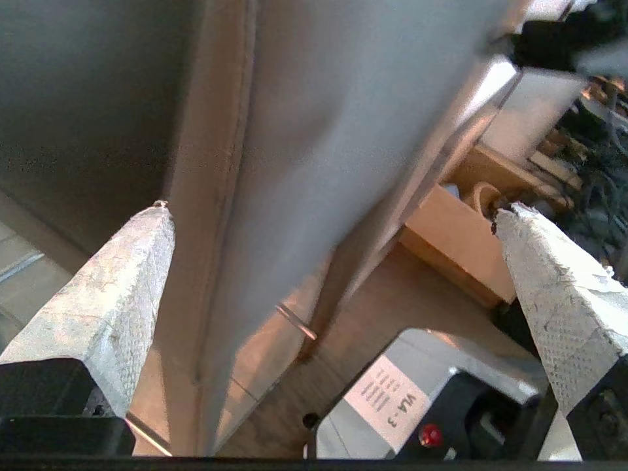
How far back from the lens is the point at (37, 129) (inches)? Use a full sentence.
The range from the camera to the point at (37, 129) is 12.6 in.
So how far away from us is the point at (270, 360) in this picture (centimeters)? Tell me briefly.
The point at (270, 360) is at a depth of 85.1 cm.
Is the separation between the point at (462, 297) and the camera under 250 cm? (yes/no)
yes
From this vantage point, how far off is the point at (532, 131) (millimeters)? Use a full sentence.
The point at (532, 131) has a depth from the camera of 1155 mm.
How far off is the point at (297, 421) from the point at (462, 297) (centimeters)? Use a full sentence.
The direct distance between the point at (462, 297) and the point at (297, 421) works out to 56.7 cm.
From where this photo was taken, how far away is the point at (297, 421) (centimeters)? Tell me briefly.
The point at (297, 421) is at a depth of 79.2 cm.
